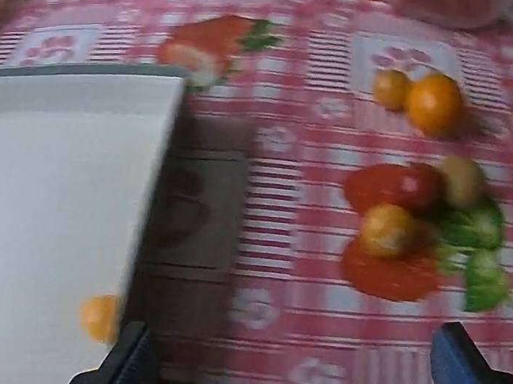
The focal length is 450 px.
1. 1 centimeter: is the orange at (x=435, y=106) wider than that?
yep
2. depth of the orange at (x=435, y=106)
0.219 meters.
